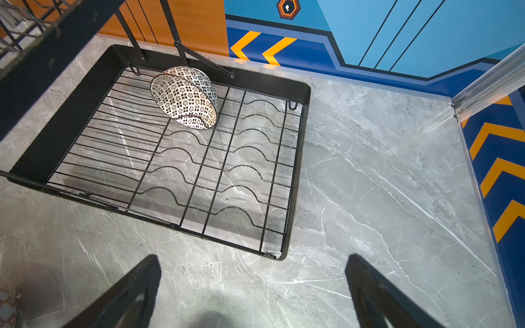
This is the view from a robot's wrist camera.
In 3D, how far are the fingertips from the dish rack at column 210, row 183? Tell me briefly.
24.8 cm.
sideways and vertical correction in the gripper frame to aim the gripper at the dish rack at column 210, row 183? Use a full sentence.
It's 8.5 cm to the left and 9.4 cm down in the gripper's frame.
